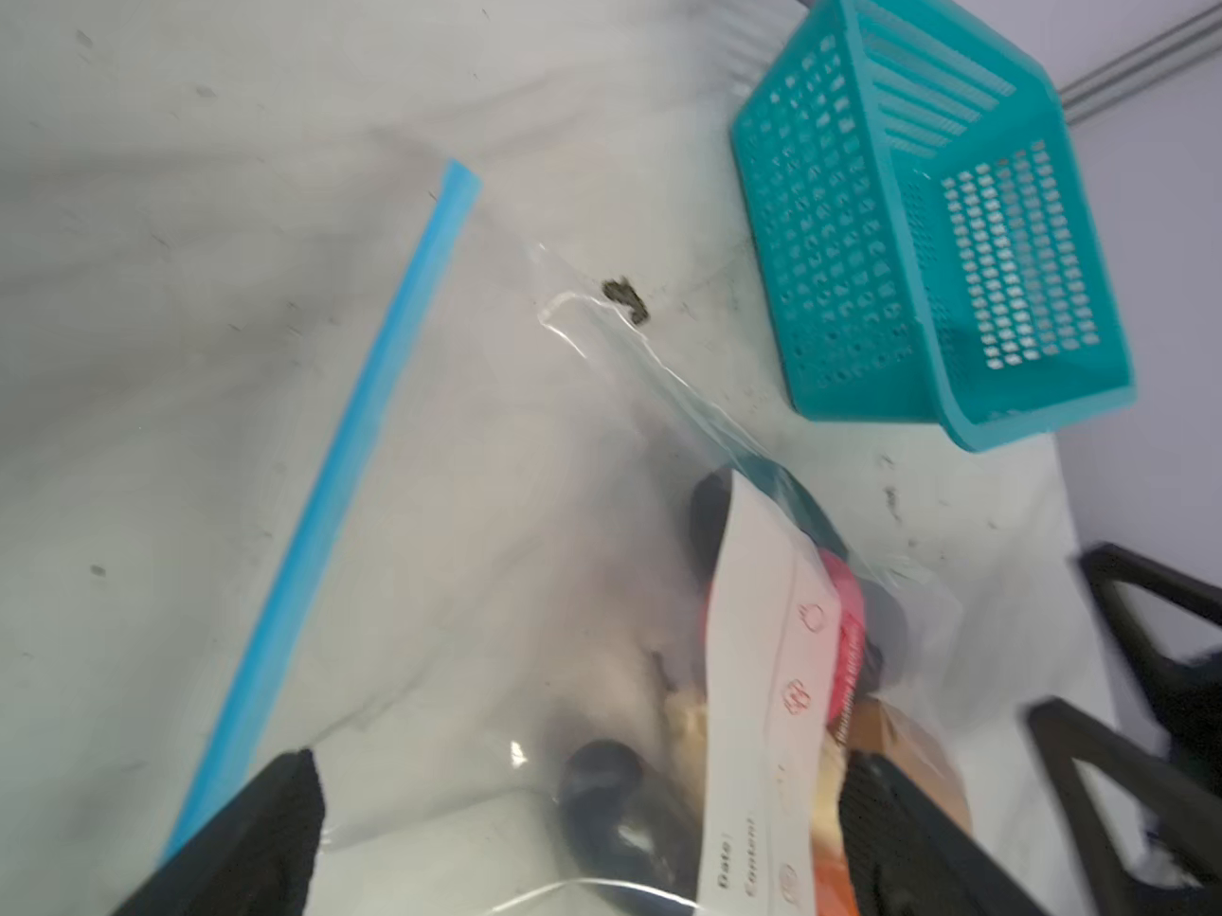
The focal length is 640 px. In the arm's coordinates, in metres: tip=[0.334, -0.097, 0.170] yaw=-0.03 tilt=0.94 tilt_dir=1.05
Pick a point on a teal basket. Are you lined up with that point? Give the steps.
Teal basket: at (848, 170)
Where the gripper would land, going straight down: (333, 723)
Offset right in the picture ≈ 0.209 m
Offset up in the picture ≈ 0.244 m
Picture right, in the arm's axes = (cos(yaw), sin(yaw)) = (cos(-0.03), sin(-0.03)) = (1.000, -0.030)
Picture up, in the arm's axes = (-sin(yaw), cos(yaw)) = (0.030, 1.000)
Move = offset right · picture right + offset up · picture up = 0.209 · (1.000, -0.030) + 0.244 · (0.030, 1.000) = (0.216, 0.238) m
Target = tip + move = (0.334, -0.097) + (0.216, 0.238) = (0.550, 0.141) m
Distance to move = √(0.216² + 0.238²) = 0.321 m
Lined up (within 0.02 m)? 0.321 ≥ 0.02, so no
